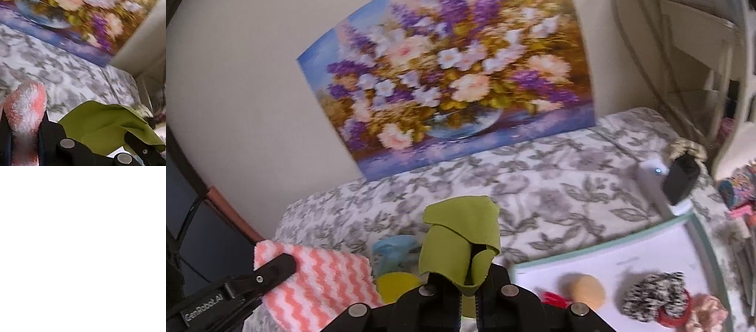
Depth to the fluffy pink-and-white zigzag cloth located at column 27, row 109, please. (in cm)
9.4
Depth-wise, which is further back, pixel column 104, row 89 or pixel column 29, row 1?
pixel column 104, row 89
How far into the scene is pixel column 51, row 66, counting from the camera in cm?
48.6
